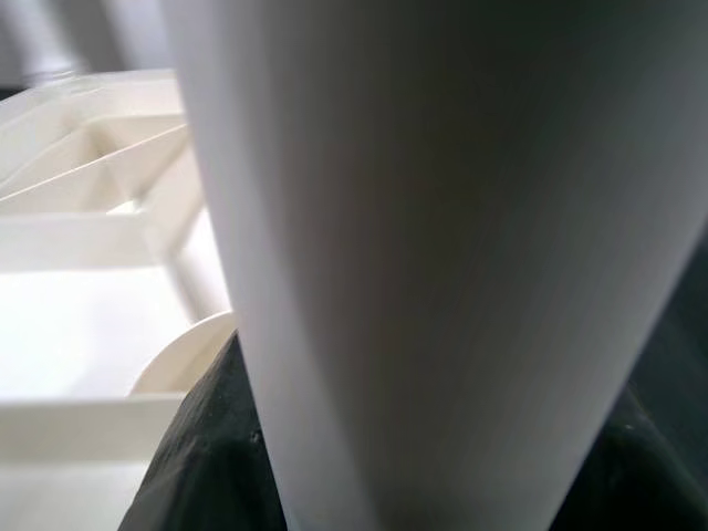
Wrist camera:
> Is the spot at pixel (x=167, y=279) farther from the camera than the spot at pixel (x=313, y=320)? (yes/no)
Yes
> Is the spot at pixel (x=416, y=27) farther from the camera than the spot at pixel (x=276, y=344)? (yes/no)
No
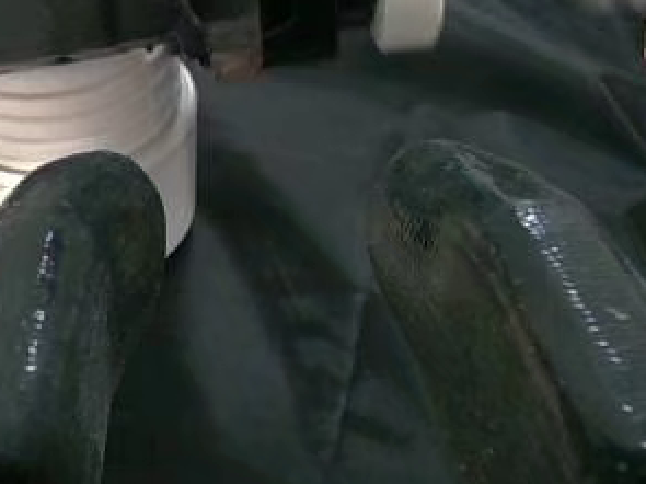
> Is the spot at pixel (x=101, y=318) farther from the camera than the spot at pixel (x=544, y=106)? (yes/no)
No
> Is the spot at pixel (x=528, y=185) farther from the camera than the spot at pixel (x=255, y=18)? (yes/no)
No
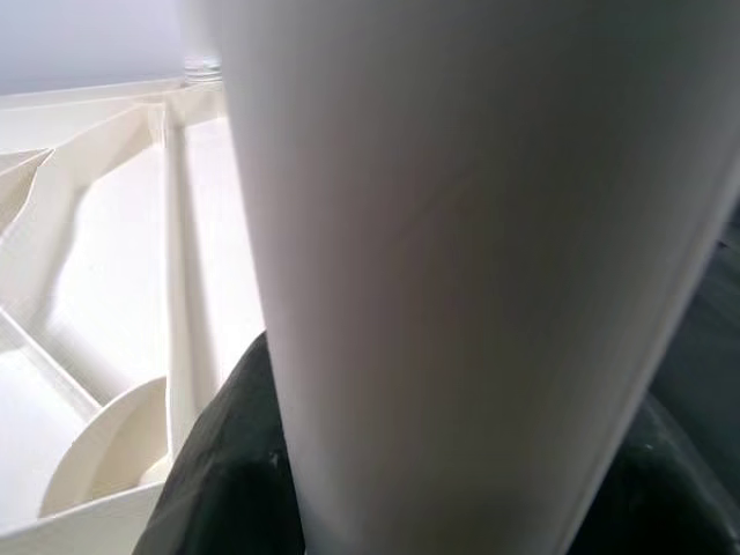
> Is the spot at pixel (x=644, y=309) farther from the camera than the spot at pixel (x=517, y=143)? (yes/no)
Yes
